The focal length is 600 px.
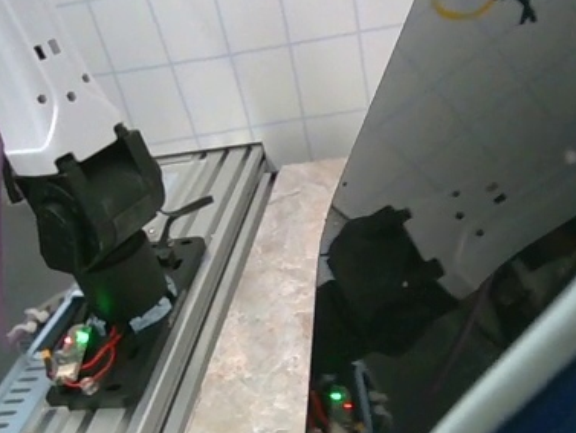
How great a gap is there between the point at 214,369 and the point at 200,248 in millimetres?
161

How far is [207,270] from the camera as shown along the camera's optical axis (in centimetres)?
52.9

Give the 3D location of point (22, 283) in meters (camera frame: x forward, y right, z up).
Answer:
(0.590, -0.255, -0.066)

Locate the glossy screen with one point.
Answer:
[480,207]

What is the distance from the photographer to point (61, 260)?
41.8 centimetres

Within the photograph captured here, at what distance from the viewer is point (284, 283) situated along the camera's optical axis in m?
0.491

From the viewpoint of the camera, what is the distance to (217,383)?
40.6 cm

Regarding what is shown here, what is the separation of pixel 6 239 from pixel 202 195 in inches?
8.83

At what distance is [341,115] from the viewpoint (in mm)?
715

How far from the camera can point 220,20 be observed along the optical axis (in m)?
0.680

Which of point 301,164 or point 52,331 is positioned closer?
point 52,331

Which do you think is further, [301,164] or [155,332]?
[301,164]

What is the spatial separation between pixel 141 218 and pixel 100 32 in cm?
36.0

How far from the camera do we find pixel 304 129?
0.732 meters

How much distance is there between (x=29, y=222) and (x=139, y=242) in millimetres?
315

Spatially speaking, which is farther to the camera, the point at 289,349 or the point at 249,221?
the point at 249,221

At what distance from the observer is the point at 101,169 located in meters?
0.413

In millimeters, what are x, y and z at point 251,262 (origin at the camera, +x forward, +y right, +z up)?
(530, -32, -41)
